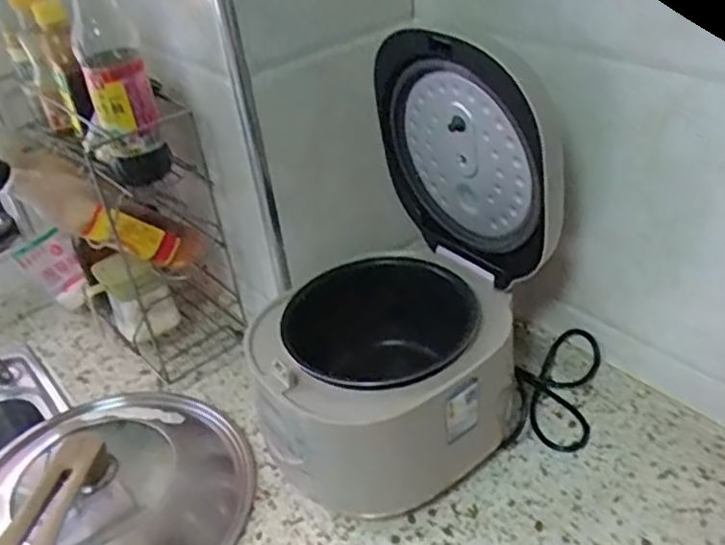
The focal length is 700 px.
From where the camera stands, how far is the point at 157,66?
80.8 cm

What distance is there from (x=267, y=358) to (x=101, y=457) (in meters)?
0.20

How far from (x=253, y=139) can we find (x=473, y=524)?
1.525 feet

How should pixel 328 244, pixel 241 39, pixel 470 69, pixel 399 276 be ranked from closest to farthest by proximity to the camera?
pixel 470 69 → pixel 241 39 → pixel 399 276 → pixel 328 244

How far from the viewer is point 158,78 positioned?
81.2cm

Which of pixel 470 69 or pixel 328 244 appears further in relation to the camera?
pixel 328 244

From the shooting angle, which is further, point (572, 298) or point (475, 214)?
point (572, 298)

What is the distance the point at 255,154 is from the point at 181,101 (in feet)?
0.53

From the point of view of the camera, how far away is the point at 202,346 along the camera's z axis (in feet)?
3.18

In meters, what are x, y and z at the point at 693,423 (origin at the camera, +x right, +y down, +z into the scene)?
(0.347, 0.158, 0.734)

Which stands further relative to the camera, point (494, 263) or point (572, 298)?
point (572, 298)

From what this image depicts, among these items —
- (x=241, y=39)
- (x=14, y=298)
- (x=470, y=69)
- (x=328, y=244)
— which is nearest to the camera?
(x=470, y=69)

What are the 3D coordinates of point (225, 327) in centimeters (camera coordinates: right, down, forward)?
(-19.2, 7.7, 98.1)

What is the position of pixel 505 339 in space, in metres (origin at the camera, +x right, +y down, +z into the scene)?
(0.142, 0.066, 0.695)

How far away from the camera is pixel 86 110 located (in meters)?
0.83

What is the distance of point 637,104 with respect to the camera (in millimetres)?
628

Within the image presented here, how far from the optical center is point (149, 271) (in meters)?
0.86

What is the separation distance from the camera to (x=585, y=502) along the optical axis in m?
0.72

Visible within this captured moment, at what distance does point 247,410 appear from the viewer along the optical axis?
86.2 centimetres

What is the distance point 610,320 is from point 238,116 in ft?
1.55

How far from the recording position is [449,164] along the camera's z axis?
735 millimetres

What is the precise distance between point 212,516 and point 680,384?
20.68 inches

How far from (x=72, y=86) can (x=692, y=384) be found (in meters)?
0.75
